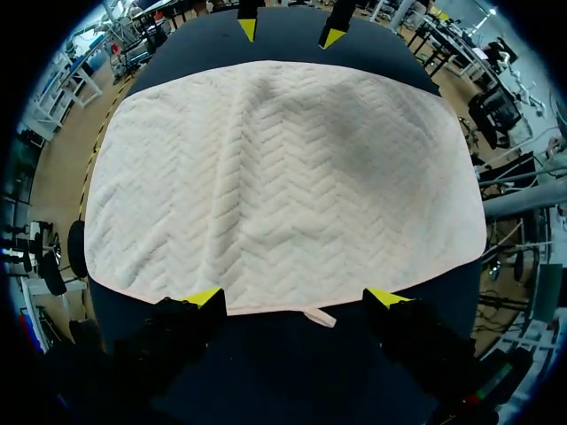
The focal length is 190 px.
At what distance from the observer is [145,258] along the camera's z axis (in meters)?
0.15

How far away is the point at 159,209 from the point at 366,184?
0.749 feet

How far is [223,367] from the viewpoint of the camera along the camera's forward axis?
15.4 cm

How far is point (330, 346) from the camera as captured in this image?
166mm

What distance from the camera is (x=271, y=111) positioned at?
192mm

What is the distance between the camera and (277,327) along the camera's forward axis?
168 millimetres

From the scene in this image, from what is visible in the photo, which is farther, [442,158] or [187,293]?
[442,158]

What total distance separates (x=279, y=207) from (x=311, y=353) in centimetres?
16.0

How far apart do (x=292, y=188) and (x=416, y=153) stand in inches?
7.35

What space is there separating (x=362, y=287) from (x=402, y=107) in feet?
0.89

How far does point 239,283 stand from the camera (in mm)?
164

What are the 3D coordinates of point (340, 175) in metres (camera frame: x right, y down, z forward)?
(0.053, -0.047, 0.193)

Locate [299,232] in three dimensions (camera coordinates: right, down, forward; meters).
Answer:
(0.008, 0.012, 0.179)

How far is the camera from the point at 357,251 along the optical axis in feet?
0.60

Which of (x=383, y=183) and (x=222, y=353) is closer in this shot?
(x=222, y=353)

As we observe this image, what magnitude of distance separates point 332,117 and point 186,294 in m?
0.26

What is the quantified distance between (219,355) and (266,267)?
0.12 metres

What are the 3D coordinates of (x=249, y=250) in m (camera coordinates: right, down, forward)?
(-0.039, 0.029, 0.171)

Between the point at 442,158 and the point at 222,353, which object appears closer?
the point at 222,353

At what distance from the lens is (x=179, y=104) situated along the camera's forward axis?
0.18 m

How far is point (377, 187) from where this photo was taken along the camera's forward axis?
196 mm
